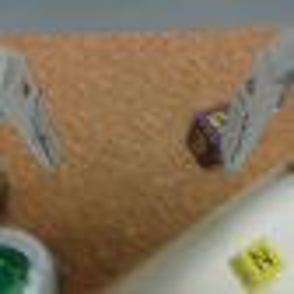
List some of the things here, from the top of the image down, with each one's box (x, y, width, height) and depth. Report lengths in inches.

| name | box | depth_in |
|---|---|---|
| purple dice | [189, 105, 39, 63] | 11.2 |
| white green round container | [0, 228, 60, 66] | 8.1 |

